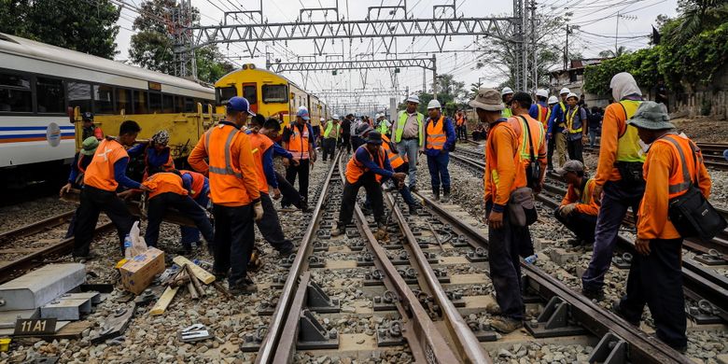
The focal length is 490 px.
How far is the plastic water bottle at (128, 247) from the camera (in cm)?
541.0
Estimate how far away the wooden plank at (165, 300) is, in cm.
438.5
